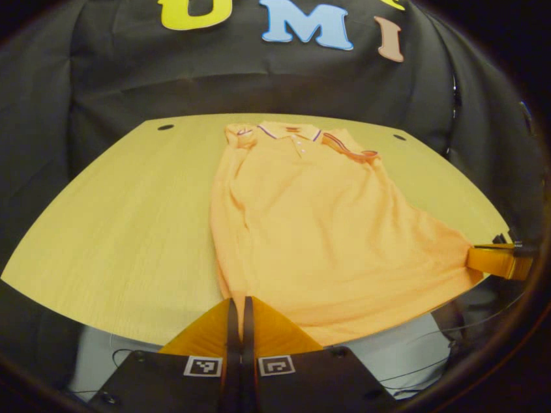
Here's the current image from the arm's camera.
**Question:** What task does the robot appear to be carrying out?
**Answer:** Folding or spreading a garment

**Question:** Which one is more distant from the lens: pixel (336, 76) or the wooden table @ (115, 227)? Tell me briefly.
**Answer:** Pixel (336, 76).

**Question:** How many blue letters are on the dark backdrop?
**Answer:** One

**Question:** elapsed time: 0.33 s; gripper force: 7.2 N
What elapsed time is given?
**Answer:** 0.33 s

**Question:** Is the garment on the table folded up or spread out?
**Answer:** It is mostly spread out on the table.

**Question:** Depth-wise, pixel (295, 253) or pixel (312, 217): which comes first? Tell me briefly.
**Answer:** Pixel (295, 253), I think.

